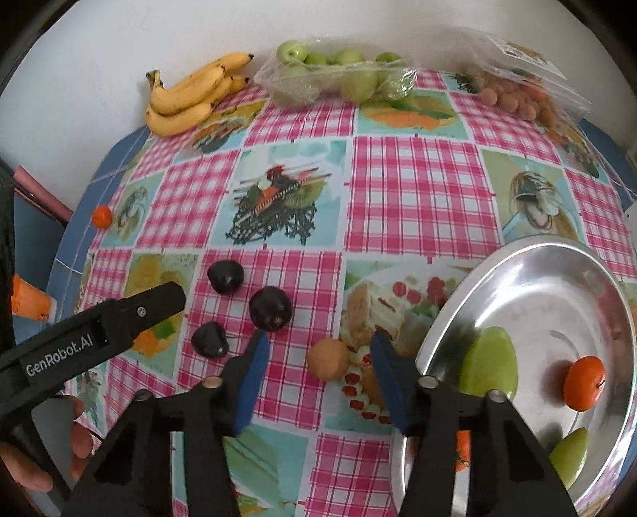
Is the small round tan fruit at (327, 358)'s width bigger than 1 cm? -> Yes.
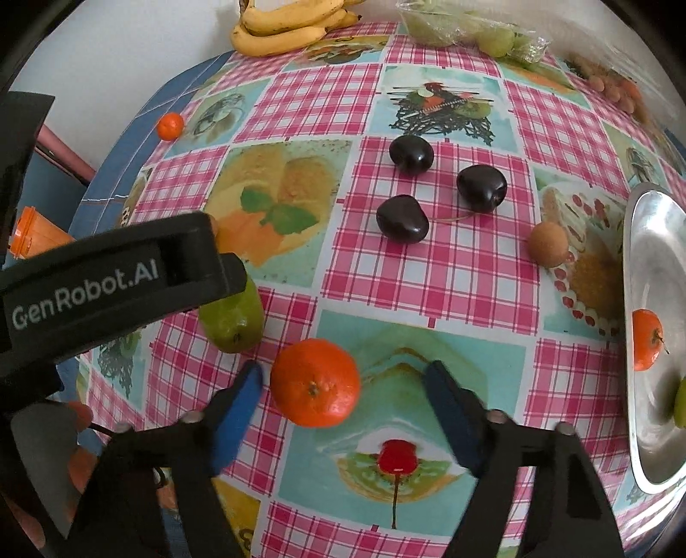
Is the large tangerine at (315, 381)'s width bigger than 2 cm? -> Yes.
